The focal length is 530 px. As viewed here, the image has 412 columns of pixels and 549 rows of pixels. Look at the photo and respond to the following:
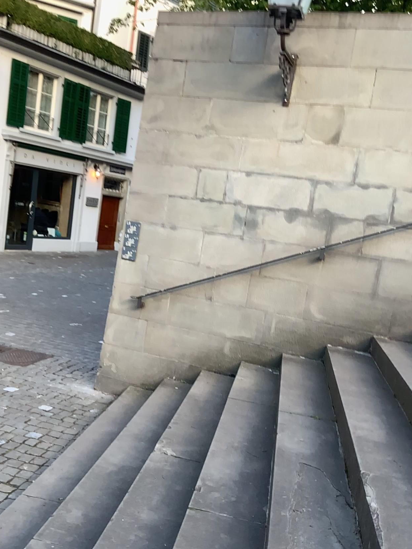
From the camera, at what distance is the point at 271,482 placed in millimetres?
2255

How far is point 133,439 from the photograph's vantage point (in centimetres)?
337

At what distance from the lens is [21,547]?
8.02 ft

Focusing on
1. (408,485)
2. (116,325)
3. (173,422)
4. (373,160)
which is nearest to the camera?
(408,485)

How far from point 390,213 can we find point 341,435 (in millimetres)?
2047

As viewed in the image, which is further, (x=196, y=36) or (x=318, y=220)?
(x=196, y=36)

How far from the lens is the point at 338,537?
1895mm

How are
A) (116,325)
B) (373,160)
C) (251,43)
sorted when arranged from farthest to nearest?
(116,325) → (251,43) → (373,160)

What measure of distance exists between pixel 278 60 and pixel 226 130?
697 mm

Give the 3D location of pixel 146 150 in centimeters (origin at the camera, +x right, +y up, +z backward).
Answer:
(-54, 112, -479)

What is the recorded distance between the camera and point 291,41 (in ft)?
14.3

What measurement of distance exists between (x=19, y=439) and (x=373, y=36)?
3.98m

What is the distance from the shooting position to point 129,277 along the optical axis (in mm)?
4871

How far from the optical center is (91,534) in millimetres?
2403

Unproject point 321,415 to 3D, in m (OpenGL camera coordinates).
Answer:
(0.66, -0.81, -3.07)

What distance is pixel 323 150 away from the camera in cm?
426

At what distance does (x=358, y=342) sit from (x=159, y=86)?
9.13ft

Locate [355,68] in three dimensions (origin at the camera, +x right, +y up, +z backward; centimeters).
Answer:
(118, 161, -415)

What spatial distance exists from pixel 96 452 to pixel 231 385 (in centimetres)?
113

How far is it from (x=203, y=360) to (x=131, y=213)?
1479mm

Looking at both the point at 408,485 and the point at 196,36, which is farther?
the point at 196,36

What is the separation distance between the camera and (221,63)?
4519mm
